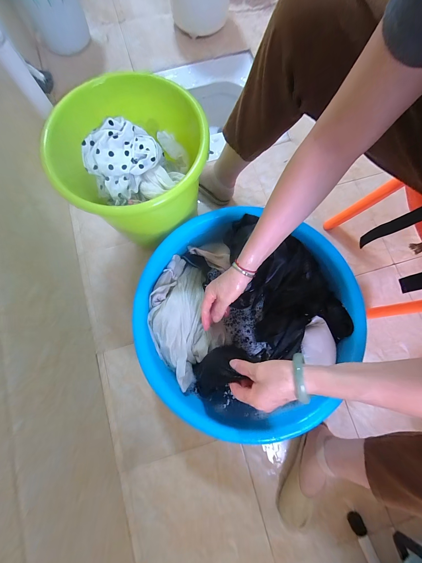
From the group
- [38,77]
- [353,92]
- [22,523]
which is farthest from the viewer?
[38,77]

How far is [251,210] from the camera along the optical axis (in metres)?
0.550

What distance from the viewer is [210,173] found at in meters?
0.659

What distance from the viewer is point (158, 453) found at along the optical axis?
1.947 feet

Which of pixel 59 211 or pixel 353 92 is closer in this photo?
pixel 353 92

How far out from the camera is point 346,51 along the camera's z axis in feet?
1.112

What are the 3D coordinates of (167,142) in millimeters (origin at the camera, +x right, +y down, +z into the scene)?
(-110, -347, 574)

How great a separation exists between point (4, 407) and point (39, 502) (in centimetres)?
16.5

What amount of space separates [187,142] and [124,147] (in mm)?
201

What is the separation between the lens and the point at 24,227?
1.703ft

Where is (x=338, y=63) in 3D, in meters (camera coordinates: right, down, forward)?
(0.195, -0.333, 0.351)

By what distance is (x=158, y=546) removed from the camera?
55.6 centimetres

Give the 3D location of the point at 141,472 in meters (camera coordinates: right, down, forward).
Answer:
(-0.178, 0.488, 0.587)

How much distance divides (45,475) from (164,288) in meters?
0.376

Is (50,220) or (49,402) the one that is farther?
(50,220)

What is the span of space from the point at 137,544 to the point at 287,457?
42.0cm

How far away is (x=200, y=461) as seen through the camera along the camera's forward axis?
592mm

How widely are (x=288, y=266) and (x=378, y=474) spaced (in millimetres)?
383

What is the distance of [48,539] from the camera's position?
35.6 cm

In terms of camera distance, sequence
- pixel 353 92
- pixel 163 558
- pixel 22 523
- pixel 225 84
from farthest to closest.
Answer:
pixel 225 84 > pixel 163 558 > pixel 22 523 > pixel 353 92

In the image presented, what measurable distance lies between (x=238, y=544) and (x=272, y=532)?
8.7 cm

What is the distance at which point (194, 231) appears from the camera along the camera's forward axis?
550 mm

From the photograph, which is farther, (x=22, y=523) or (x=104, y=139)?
(x=104, y=139)
